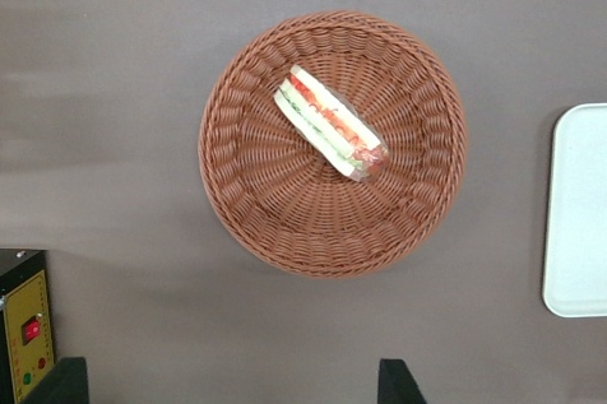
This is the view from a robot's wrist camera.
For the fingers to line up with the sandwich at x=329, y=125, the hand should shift 70 mm right.
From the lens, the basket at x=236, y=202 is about 583 mm away.
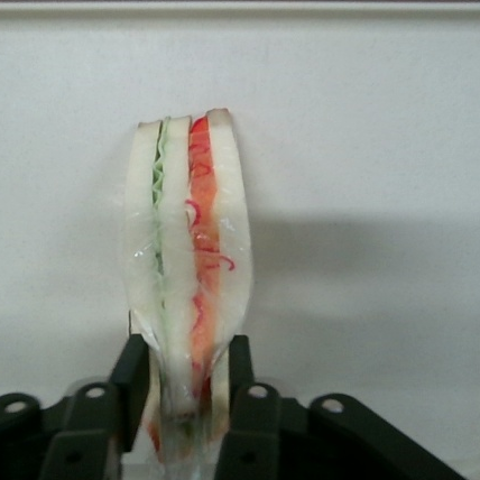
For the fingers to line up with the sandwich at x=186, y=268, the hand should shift 1 mm left.
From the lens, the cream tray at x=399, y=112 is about 219 mm away.
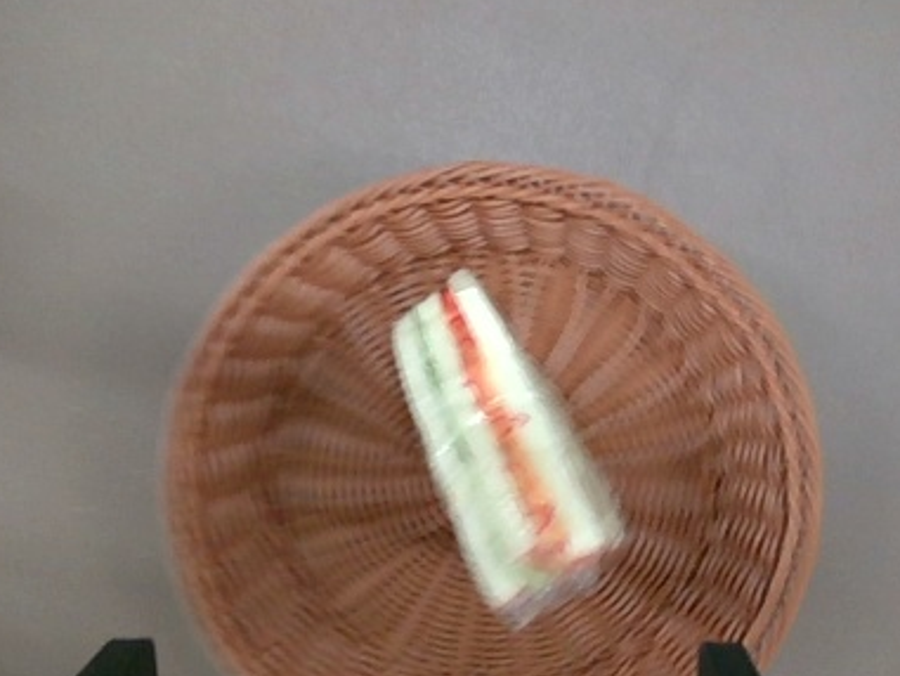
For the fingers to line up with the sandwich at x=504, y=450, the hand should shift 14 mm right.
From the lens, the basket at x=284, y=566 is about 454 mm away.
